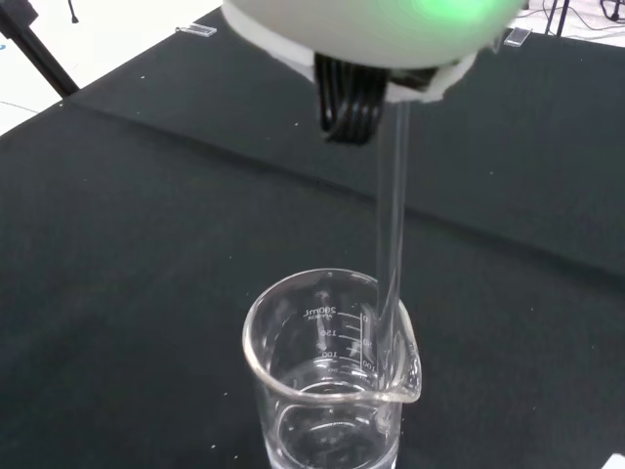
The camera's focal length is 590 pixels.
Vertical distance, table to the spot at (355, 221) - 0.000 m.
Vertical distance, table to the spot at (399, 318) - 0.097 m.
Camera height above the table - 0.284 m.
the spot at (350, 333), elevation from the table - 0.064 m.
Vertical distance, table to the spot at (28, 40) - 0.048 m.
